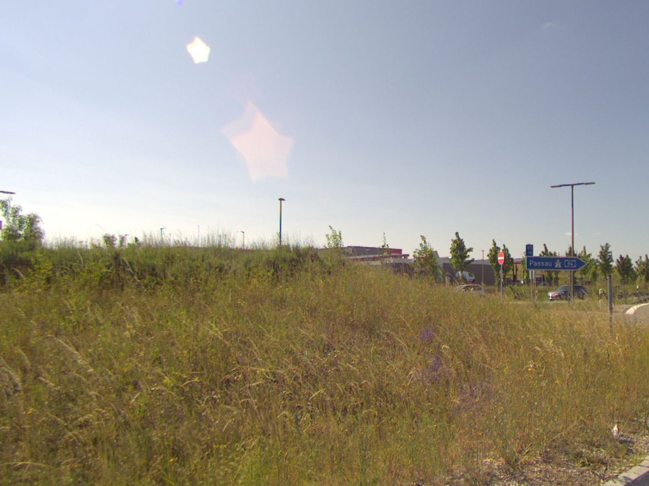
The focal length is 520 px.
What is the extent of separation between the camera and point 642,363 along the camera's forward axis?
6090 millimetres

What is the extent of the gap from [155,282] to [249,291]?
1476 millimetres

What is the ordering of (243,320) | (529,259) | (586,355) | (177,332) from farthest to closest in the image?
1. (529,259)
2. (586,355)
3. (243,320)
4. (177,332)

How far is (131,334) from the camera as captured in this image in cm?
625

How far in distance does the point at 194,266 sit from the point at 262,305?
1.60 m

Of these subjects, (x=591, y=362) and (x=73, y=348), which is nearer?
(x=73, y=348)

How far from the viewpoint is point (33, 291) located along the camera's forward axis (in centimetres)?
780

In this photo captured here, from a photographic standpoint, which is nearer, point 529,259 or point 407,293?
point 407,293

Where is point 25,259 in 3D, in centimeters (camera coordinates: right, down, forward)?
(-463, 25, 857)

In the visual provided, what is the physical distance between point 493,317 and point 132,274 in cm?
650

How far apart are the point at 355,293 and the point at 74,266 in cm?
433

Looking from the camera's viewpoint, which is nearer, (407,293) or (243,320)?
(243,320)

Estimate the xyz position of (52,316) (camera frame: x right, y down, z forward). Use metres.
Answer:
(-3.15, 0.84, 6.33)

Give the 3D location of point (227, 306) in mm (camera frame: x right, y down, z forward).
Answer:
(-1310, 837, 7172)

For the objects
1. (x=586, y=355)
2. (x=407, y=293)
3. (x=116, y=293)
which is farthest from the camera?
(x=407, y=293)

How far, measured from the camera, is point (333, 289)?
28.9ft

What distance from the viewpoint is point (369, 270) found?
11.5 m

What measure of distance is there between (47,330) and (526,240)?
87.1 ft

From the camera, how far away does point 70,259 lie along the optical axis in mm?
8378

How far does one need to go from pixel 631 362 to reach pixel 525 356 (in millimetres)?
1528

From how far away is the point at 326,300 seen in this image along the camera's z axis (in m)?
8.37

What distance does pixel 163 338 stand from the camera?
19.9 ft

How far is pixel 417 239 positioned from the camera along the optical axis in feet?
181
